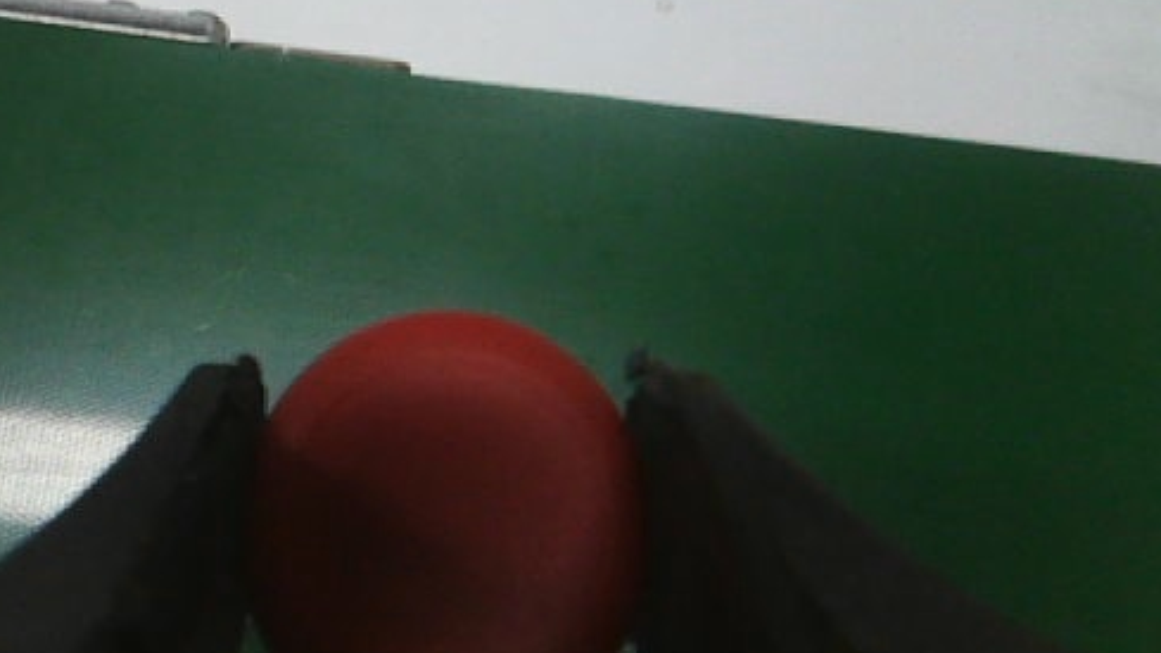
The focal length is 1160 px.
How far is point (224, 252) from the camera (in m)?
0.197
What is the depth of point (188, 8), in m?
0.283
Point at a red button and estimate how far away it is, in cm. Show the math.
Location: (447, 528)
Opposite edges: (250, 533), (639, 533)
Apparent size = 639 - 250 = 389 px
Physical size ≈ 3.8 cm
Distance from the camera = focal length * physical size / apparent size = 1160 * 3.8 / 389 = 11.3 cm
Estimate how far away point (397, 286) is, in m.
0.197
